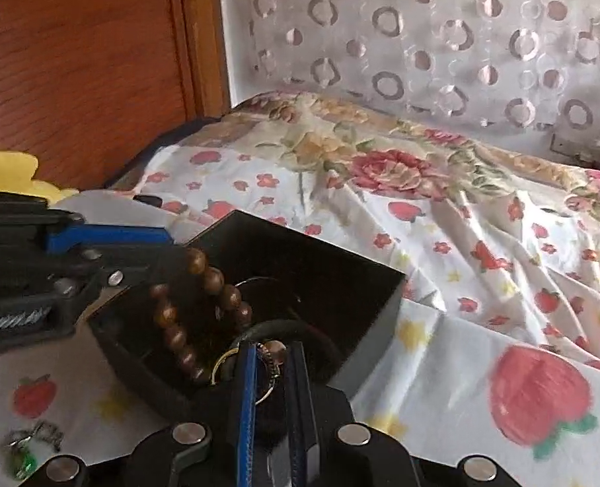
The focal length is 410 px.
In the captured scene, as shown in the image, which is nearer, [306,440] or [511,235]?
[306,440]

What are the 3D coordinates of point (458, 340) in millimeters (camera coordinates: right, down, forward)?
(106, 63, 249)

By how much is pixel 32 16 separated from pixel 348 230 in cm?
84.2

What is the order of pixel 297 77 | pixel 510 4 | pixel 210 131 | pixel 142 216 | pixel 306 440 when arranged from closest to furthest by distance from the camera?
pixel 306 440 < pixel 142 216 < pixel 210 131 < pixel 510 4 < pixel 297 77

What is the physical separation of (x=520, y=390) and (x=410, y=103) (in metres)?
1.858

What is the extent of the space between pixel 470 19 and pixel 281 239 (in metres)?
1.754

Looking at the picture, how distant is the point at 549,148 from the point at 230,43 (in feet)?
5.765

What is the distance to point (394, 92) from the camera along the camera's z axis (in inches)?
73.10

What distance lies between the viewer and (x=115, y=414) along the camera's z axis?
0.680ft

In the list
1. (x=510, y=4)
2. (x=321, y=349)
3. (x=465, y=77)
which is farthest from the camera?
(x=465, y=77)

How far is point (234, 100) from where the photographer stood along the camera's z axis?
2.272 meters

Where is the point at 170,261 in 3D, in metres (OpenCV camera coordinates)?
(-0.056, 0.008, 0.169)

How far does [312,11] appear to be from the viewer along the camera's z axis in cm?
177.8

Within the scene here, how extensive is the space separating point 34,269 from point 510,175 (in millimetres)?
1082

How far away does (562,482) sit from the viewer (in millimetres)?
162

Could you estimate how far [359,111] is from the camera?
126.3cm

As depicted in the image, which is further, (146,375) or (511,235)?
(511,235)

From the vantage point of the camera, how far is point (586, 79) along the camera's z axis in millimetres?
1367

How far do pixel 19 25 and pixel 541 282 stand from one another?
1171 millimetres

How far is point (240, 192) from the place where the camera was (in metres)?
0.885

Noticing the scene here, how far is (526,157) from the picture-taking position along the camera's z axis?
1.062 m

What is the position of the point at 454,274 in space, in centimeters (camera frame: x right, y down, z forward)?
(27.3, 5.2, 67.8)
